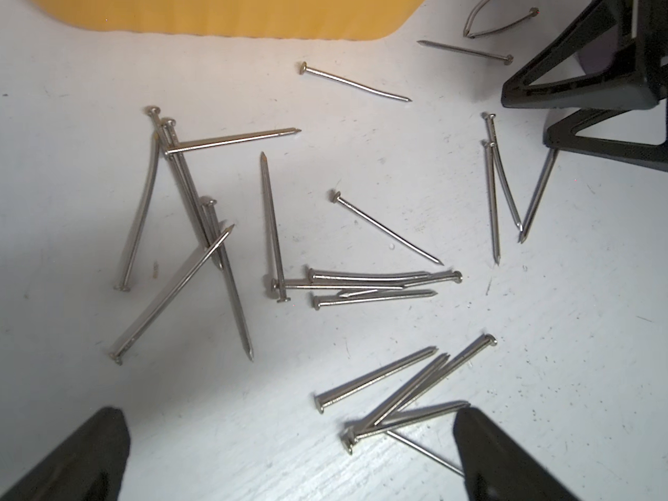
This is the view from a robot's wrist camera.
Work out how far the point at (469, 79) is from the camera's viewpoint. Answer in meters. 0.249 meters
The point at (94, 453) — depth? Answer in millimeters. 79 millimeters
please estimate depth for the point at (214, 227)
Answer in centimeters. 16.7 centimeters
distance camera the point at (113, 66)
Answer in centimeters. 16.0 centimeters
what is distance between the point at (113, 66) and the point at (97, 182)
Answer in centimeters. 5.8 centimeters
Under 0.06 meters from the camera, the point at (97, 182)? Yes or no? no
